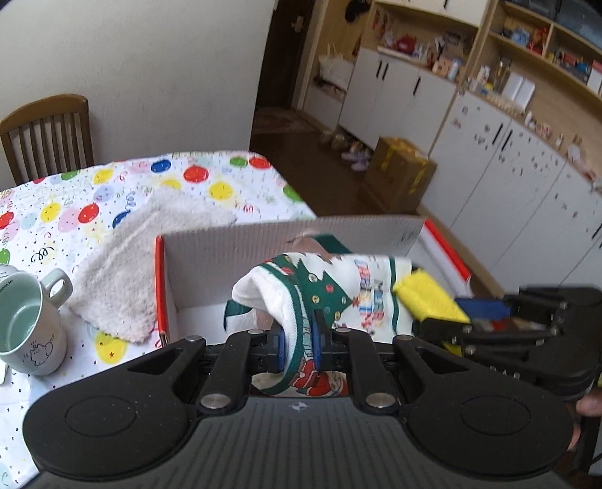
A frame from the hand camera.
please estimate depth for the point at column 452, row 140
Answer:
~1.472 meters
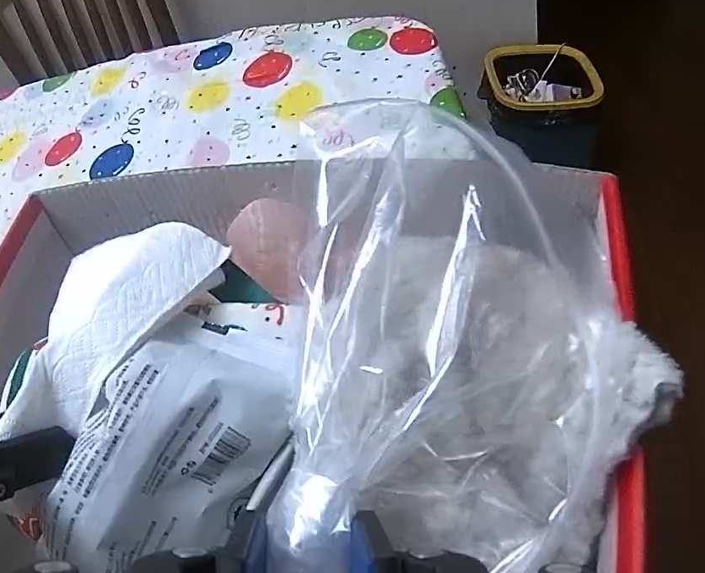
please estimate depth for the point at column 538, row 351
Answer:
~0.163 meters
